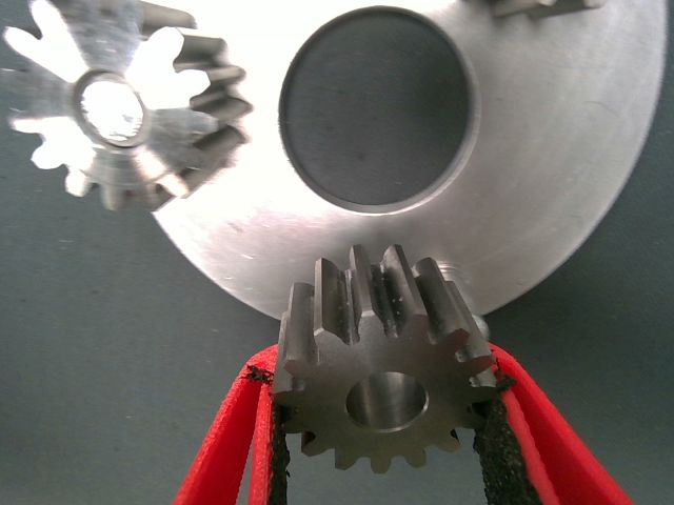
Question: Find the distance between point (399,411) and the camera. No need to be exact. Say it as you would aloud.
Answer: Eight centimetres

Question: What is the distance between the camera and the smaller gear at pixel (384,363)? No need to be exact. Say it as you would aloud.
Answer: Seven centimetres

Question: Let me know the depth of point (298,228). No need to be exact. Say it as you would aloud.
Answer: Twelve centimetres

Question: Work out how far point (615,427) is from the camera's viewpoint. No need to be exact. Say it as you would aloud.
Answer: Sixteen centimetres

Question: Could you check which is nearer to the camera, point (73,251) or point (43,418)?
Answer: Point (73,251)

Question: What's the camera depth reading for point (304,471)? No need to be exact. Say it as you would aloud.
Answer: Seventeen centimetres

